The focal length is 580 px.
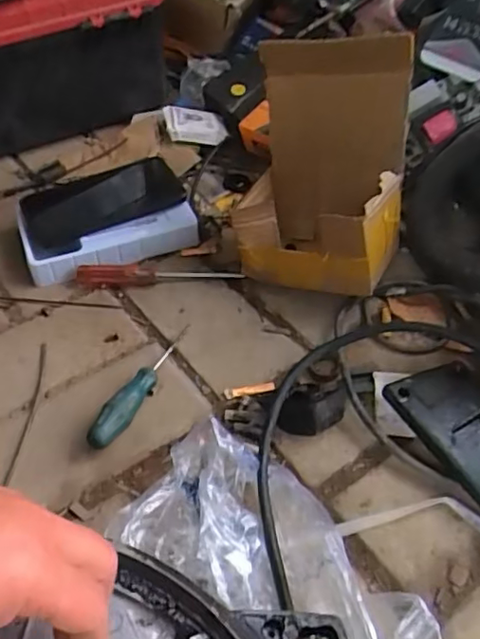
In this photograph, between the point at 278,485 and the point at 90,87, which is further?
the point at 90,87

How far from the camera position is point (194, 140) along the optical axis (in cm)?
71.0

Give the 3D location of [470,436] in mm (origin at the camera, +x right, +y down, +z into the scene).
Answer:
(166, 85, 425)

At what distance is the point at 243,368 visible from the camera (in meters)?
0.500

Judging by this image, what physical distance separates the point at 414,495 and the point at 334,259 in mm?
201

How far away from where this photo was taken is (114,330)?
530 mm

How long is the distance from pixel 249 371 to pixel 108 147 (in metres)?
0.367

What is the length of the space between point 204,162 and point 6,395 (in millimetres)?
375

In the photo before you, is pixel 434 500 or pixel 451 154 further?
pixel 451 154

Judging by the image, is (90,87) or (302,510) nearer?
(302,510)

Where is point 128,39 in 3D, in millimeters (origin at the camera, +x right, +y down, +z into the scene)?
(-134, -336, 684)

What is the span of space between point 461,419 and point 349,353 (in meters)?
0.111

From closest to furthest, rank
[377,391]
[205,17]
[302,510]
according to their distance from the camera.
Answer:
[302,510], [377,391], [205,17]

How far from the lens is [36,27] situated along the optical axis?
62.7cm

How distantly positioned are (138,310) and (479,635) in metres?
0.372

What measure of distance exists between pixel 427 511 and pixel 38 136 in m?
0.598

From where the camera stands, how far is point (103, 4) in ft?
2.148

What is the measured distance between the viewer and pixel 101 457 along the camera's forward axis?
0.438 metres

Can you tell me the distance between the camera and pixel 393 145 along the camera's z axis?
0.521 meters

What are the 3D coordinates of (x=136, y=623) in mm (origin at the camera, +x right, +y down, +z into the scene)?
(-54, 159, 300)

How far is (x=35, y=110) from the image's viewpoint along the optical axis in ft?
2.188

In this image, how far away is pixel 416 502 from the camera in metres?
0.418

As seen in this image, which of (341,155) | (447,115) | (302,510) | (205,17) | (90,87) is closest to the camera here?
(302,510)
